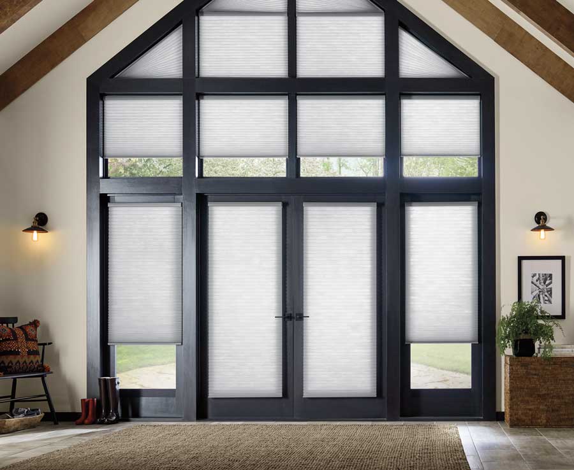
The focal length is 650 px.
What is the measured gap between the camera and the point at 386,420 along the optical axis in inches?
245

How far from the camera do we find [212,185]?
6.36 meters

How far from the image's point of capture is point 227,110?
21.2 ft

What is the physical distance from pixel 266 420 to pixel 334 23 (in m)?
3.94

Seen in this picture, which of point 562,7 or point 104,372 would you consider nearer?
point 562,7

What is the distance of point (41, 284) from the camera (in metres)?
6.42

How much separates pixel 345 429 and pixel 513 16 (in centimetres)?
405

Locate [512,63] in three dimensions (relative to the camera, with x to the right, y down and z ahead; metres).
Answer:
(2.17, -1.65, 6.27)

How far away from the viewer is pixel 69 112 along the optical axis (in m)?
6.45

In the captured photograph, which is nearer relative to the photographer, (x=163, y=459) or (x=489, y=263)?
(x=163, y=459)

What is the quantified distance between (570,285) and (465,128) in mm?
1808

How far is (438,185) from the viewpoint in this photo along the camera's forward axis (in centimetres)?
629

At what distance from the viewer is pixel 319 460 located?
4.68 meters

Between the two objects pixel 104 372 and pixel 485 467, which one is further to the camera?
pixel 104 372

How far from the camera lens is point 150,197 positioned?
21.3ft

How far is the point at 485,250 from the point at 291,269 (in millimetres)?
1865

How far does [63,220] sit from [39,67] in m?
1.51

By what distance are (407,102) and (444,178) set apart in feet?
2.75

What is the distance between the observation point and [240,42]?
6.47 m

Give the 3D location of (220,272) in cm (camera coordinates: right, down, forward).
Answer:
(-65, 37, 639)

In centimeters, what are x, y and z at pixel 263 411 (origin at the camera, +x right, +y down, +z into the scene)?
(-23, 172, 633)
